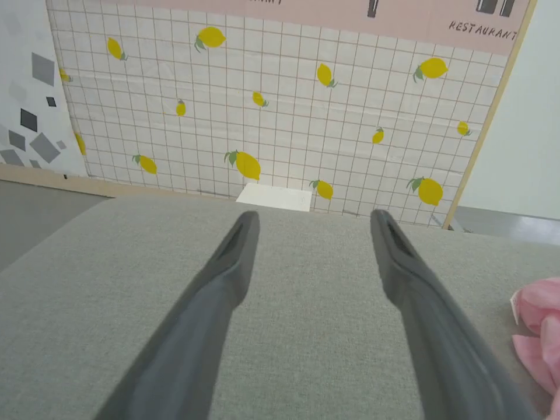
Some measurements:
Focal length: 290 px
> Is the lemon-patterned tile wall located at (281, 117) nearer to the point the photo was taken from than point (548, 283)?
no
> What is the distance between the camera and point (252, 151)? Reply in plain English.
Approximately 90.1 cm.
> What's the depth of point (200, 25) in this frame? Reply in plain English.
Close to 73.9 cm.
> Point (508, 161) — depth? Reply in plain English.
Around 94.6 cm.
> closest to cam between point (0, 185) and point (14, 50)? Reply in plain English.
It looks like point (14, 50) is nearer.
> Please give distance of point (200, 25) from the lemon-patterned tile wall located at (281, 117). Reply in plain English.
Looks like 31.3 cm.
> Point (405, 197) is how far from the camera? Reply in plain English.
About 89.4 cm.
